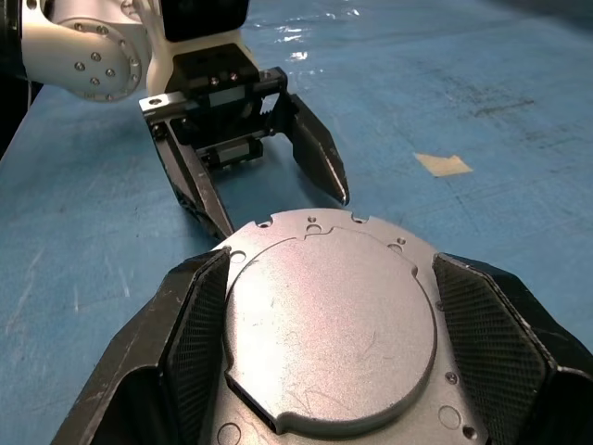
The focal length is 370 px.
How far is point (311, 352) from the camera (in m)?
0.083
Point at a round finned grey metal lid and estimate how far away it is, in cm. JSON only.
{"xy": [332, 336], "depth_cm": 8.6}
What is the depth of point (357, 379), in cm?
7.8
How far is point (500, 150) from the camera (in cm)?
21.9
